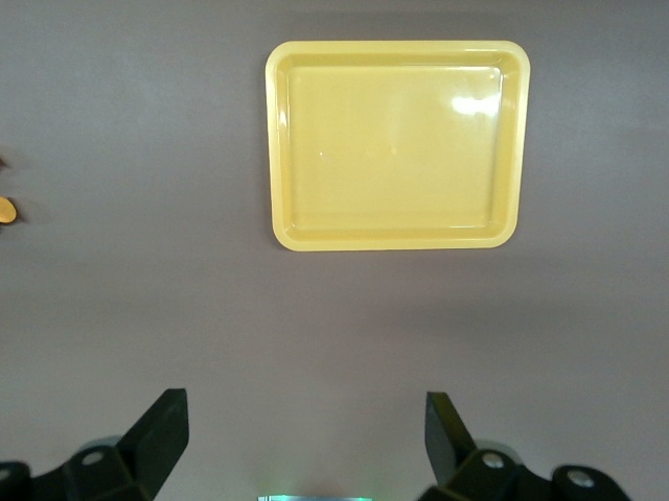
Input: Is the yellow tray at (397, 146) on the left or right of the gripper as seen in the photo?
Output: Right.
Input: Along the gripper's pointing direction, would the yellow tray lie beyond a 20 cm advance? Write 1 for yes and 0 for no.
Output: 1
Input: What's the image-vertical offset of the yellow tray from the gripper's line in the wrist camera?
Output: Up by 15.7 cm.
